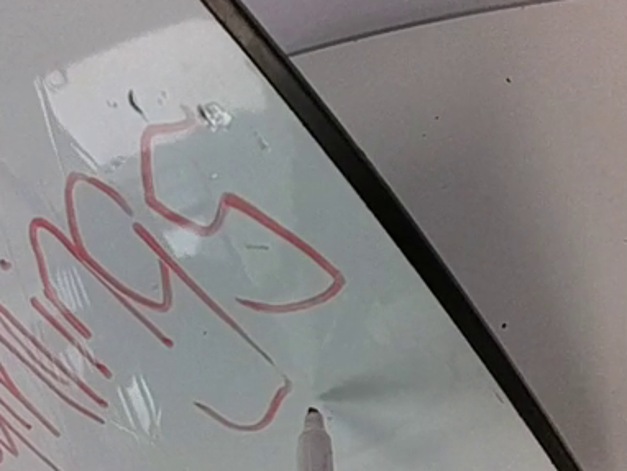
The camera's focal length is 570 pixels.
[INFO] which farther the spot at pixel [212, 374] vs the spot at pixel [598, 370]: The spot at pixel [598, 370].
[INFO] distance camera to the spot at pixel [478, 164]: 339 mm.
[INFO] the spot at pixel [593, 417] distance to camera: 213 mm.
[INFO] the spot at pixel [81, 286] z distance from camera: 142 mm.
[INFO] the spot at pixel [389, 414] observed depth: 143 mm.
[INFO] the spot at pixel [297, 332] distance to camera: 137 mm.
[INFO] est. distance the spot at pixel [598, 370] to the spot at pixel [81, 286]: 210 mm.
